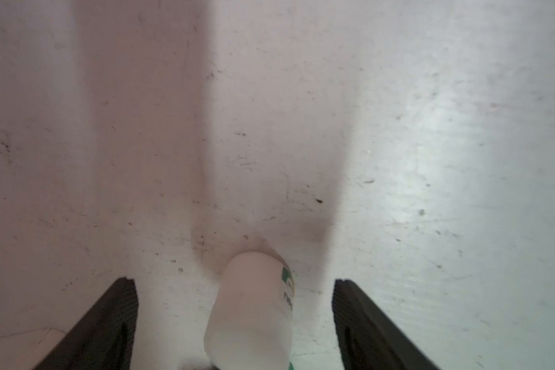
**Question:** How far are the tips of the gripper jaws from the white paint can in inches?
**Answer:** Around 0.3 inches, I'd say.

